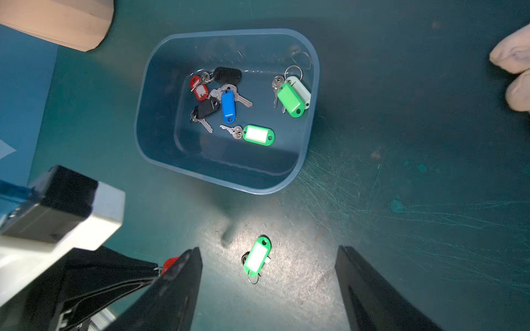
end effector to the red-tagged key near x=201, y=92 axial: 25.4 centimetres
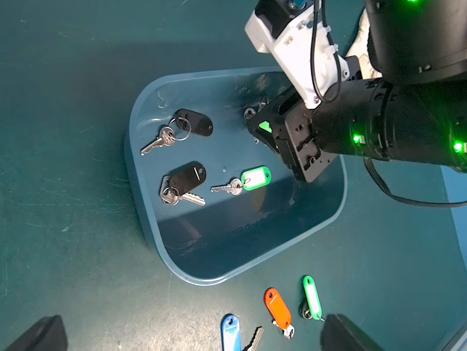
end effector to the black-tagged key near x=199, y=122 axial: 22.2 centimetres
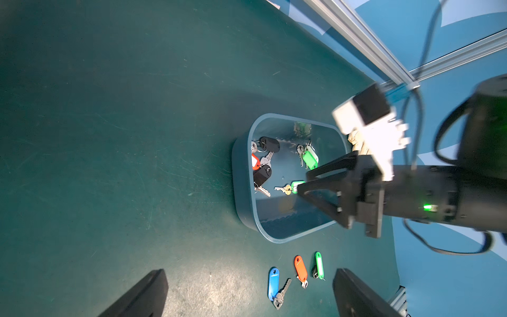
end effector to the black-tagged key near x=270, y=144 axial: 23.5 centimetres
